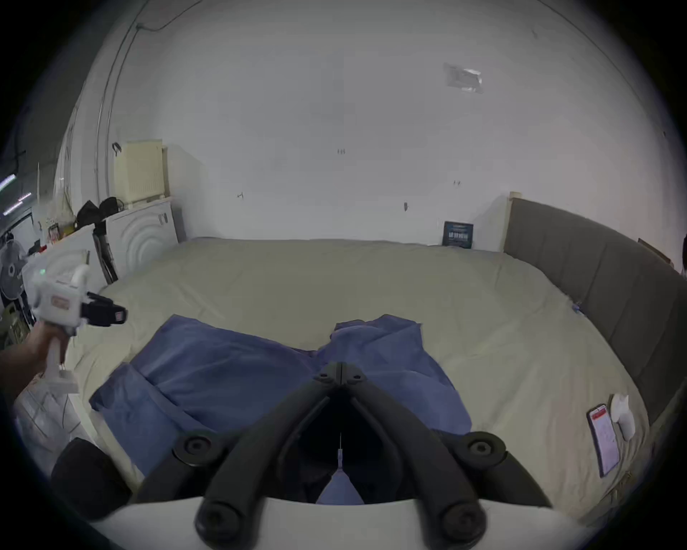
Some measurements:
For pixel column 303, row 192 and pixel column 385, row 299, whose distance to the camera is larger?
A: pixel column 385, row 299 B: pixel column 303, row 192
B
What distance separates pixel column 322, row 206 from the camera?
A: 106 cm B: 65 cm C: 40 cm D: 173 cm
A
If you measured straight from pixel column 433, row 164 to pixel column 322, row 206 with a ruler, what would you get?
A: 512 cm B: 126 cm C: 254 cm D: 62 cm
D
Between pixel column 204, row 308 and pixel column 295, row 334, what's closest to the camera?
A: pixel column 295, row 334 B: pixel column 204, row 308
A
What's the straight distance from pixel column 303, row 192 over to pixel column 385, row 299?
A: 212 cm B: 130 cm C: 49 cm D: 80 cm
D
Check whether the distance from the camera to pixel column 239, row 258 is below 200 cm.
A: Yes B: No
A
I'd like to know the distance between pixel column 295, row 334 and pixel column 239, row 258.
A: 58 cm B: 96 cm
A
